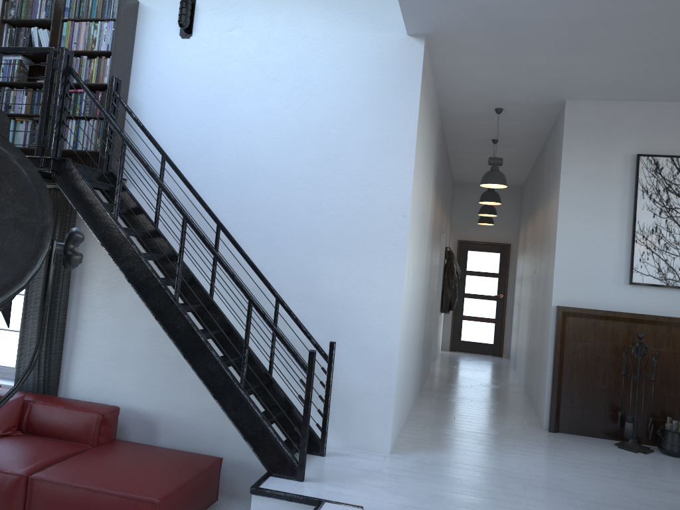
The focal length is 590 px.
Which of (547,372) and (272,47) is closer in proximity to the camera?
(272,47)

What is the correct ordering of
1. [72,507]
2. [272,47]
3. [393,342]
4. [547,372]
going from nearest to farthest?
[72,507] < [393,342] < [272,47] < [547,372]

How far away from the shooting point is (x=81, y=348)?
5.16m

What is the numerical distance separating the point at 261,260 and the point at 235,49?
185 cm

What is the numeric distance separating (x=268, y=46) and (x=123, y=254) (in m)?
2.14

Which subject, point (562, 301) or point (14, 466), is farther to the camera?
point (562, 301)

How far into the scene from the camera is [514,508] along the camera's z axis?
3.65 meters

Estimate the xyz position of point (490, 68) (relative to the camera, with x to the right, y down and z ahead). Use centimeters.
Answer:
(136, -147, 531)

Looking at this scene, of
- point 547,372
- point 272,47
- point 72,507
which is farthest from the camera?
point 547,372

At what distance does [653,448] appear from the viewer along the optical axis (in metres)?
5.43

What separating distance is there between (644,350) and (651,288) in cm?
65

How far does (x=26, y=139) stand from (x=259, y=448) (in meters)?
3.44

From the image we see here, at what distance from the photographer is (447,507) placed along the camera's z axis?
11.7ft

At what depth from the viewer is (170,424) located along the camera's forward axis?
492cm

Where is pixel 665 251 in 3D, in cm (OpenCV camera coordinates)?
(312, 19, 564)

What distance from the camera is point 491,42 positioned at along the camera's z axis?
4.76 m

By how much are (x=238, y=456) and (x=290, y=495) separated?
1400mm

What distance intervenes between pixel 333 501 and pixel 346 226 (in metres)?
2.07

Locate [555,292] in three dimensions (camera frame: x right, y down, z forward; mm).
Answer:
(2145, 608, 5856)

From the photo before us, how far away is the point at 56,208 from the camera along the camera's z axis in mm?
5229

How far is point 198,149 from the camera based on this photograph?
5081mm

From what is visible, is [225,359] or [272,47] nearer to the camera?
[225,359]

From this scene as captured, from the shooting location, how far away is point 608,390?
18.5 feet
